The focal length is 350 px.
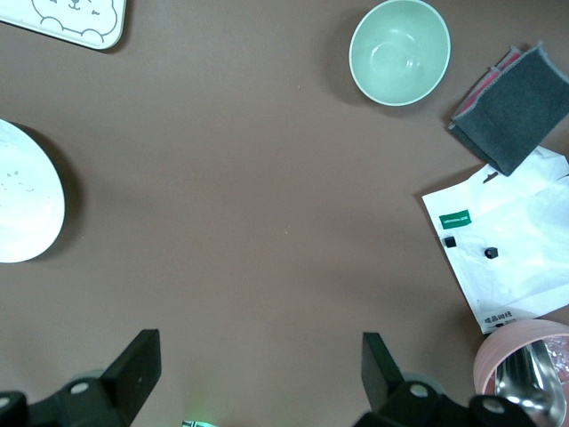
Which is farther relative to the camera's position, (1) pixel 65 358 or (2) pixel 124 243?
(1) pixel 65 358

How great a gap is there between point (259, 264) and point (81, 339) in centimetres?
35.7

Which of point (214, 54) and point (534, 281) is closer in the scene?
point (214, 54)

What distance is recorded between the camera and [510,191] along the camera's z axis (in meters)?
0.498

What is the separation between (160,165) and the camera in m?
0.516

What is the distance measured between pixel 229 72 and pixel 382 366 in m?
0.451

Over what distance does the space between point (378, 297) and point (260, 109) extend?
347 mm

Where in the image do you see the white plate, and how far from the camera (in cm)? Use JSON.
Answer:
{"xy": [22, 192], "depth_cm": 53.1}

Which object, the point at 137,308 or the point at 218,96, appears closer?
the point at 218,96

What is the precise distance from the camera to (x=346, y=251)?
21.30 inches

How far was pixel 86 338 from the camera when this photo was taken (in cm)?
60.8

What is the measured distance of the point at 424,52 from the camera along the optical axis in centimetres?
43.6

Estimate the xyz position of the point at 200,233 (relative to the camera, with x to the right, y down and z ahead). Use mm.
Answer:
(-136, 29, 543)

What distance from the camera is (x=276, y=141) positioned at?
49.9 cm

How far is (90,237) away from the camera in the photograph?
0.554 m

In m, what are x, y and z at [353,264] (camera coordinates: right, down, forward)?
(0.106, 0.079, 0.547)

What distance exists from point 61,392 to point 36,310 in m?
0.627

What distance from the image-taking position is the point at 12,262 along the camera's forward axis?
572 millimetres
